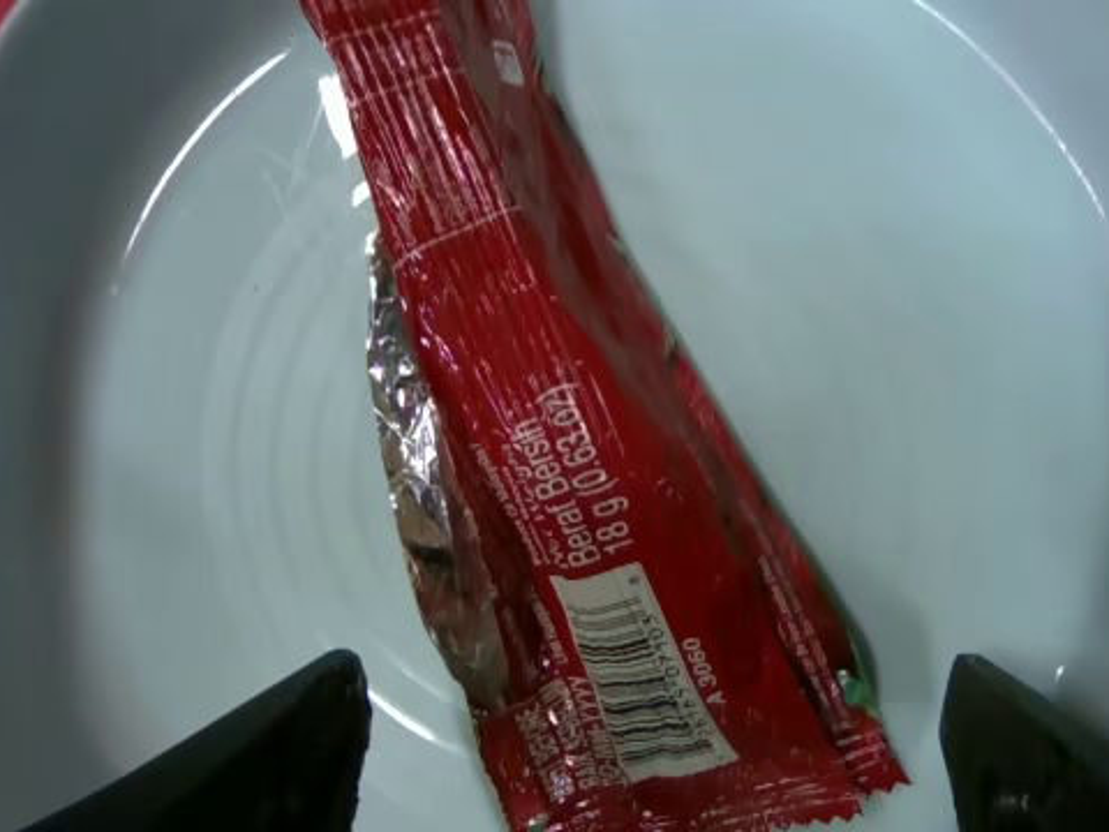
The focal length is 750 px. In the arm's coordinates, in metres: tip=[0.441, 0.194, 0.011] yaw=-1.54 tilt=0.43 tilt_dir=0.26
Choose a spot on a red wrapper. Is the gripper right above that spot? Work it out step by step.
Red wrapper: pixel (673, 717)
Spot straight below the gripper: (652, 686)
Gap right in the image ≈ 0.002 m
Gap up in the image ≈ -0.005 m
Image right, in the arm's axes = (cos(yaw), sin(yaw)) = (cos(-1.54), sin(-1.54)) = (0.031, -1.000)
Image up, in the arm's axes = (-sin(yaw), cos(yaw)) = (1.000, 0.031)
Move = gap right · image right + gap up · image up = 0.002 · (0.031, -1.000) + (-0.005) · (1.000, 0.031) = (-0.005, -0.002) m
New position = tip + move = (0.441, 0.194) + (-0.005, -0.002) = (0.436, 0.192) m
Length of the move = √((-0.005)² + (-0.002)²) = 0.005 m
Lined up (within 0.02 m)? 0.005 < 0.02, so yes
